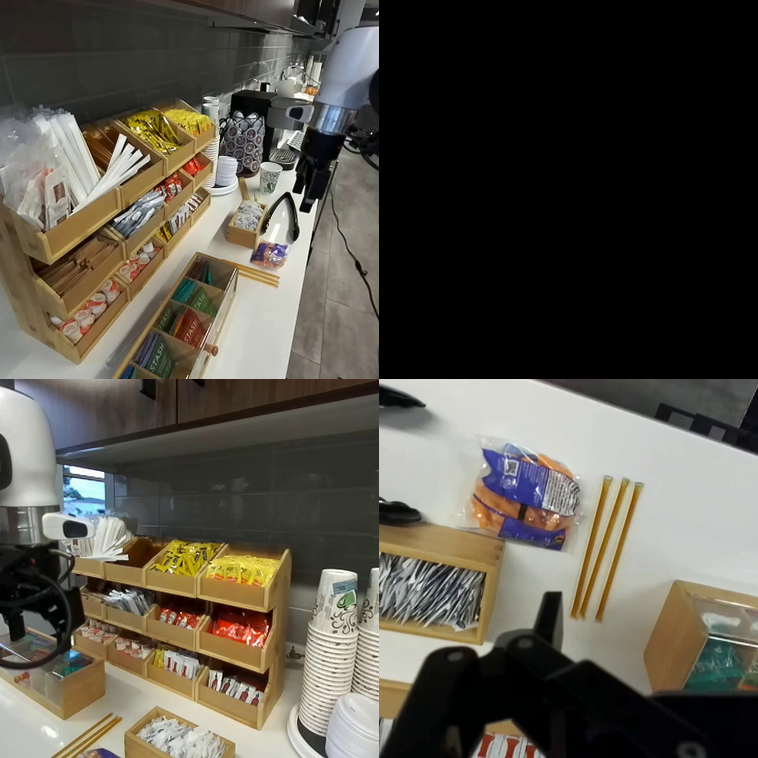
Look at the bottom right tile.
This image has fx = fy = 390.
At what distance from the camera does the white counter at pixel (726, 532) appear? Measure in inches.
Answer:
About 15.5 inches.
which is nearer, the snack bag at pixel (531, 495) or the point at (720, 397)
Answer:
The snack bag at pixel (531, 495).
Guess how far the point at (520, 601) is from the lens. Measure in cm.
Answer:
About 43.4 centimeters.
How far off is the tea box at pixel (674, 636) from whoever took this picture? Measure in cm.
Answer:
About 39.3 centimeters.
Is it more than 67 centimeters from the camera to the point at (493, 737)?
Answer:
No.
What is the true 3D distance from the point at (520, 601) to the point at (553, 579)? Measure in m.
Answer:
About 0.047 meters.
